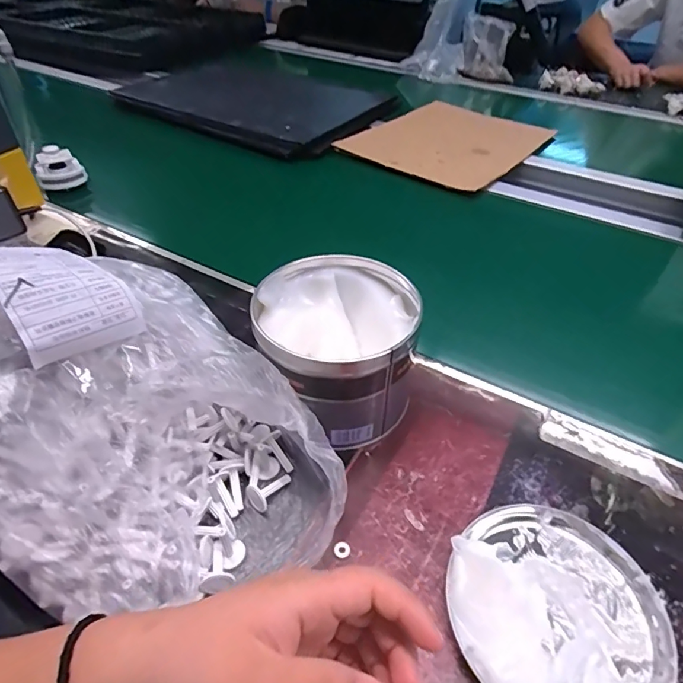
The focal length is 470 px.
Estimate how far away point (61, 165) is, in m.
0.686
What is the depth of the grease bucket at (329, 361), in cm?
38.8
